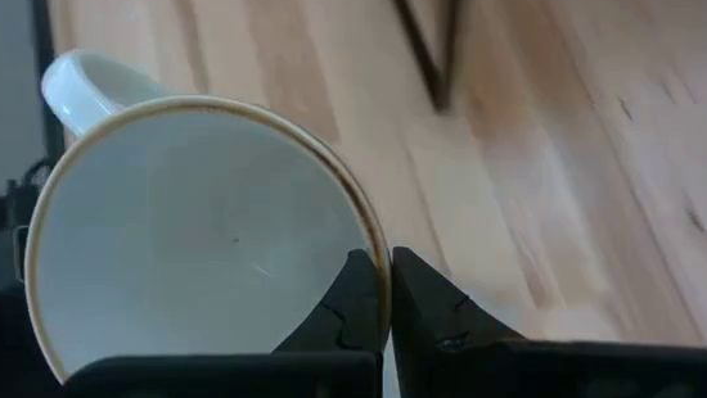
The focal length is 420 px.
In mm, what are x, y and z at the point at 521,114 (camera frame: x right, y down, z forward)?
(113, -57, 287)

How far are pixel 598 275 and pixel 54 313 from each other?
0.910 feet

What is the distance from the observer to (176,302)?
127mm

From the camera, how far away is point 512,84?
0.959 feet

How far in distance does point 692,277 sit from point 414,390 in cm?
25.6

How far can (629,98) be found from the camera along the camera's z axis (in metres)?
0.276

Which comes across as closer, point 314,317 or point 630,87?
point 314,317

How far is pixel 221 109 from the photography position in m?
0.102

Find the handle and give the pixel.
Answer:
(89, 82)

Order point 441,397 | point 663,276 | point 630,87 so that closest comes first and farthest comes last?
1. point 441,397
2. point 663,276
3. point 630,87

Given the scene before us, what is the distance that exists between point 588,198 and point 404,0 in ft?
0.632

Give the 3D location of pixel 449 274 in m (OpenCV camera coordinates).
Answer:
(0.062, 0.049, 0.278)

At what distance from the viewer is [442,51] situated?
1.002 feet

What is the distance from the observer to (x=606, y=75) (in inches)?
11.09

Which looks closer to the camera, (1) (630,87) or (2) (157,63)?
(1) (630,87)

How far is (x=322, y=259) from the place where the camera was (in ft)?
0.401

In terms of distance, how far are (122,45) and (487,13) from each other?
12.17 inches

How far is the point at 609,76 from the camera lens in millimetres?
281
